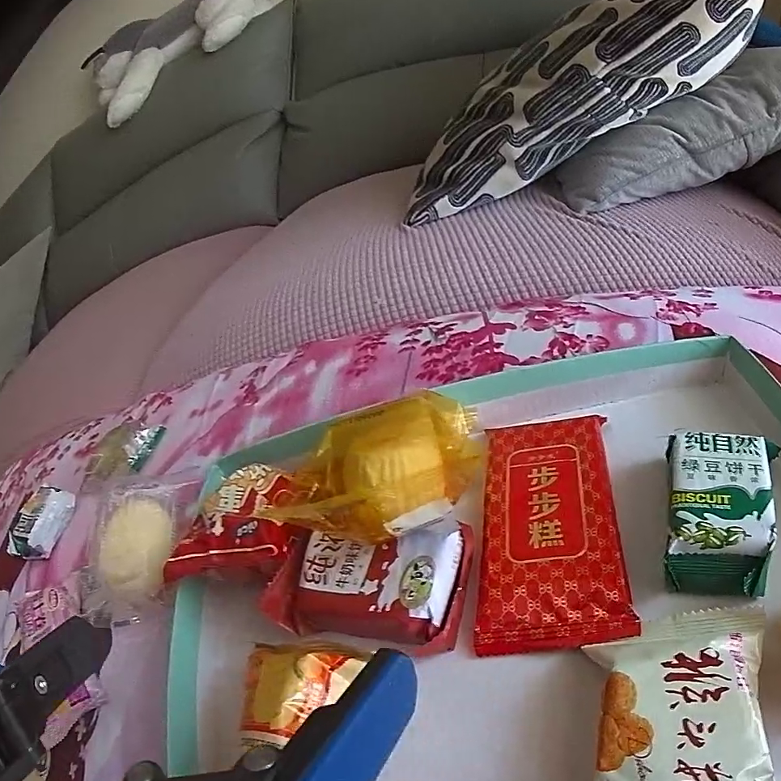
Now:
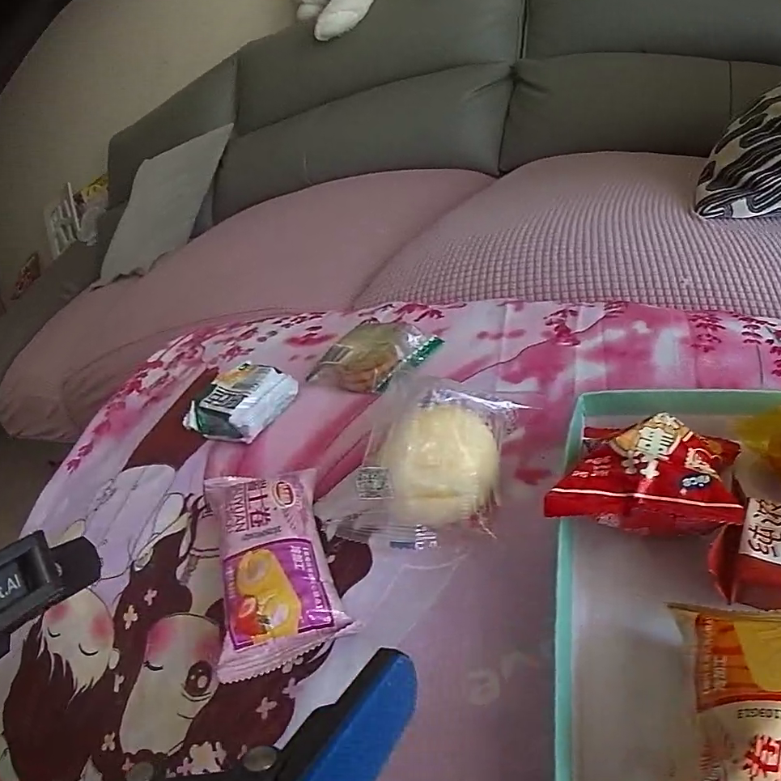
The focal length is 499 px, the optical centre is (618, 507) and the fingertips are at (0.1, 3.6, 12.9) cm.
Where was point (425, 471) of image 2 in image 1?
[112, 561]
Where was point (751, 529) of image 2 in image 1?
[309, 560]
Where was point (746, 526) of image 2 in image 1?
[305, 558]
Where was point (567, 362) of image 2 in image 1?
[245, 422]
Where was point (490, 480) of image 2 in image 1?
[160, 557]
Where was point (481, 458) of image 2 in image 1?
[151, 540]
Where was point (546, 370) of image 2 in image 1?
[229, 435]
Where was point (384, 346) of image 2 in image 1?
[119, 448]
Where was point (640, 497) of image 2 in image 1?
[213, 553]
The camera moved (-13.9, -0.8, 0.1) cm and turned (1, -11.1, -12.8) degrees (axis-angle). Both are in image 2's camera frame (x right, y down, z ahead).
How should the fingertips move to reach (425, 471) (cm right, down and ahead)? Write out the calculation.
Match in image 1: (112, 561)
Lens distortion: too large to triangulate
Estimated depth ≈ 19.3 cm
Right of the camera ≈ -7.9 cm
Down from the camera ≈ -1.5 cm
From the fingertips = (right, down, depth) − fingertips = (-7.9, -1.5, 19.3) − (0.1, 3.6, 12.9) = (-8.0, -5.1, 6.4) cm
Between the fingers? no
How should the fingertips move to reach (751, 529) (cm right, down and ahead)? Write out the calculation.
Match in image 1: (309, 560)
Lens distortion: too large to triangulate
Estimated depth ≈ 18.7 cm
Right of the camera = (x − centre x) × depth / focal length = (751 − 618) × 18.7 / 499 = 5.0 cm
Down from the camera = (y − centre y) × depth / focal length = (529 − 507) × 18.7 / 499 = 0.8 cm
From the fingertips = (right, down, depth) − fingertips = (5.0, 0.8, 18.7) − (0.1, 3.6, 12.9) = (4.9, -2.8, 5.8) cm
Between the fingers? no
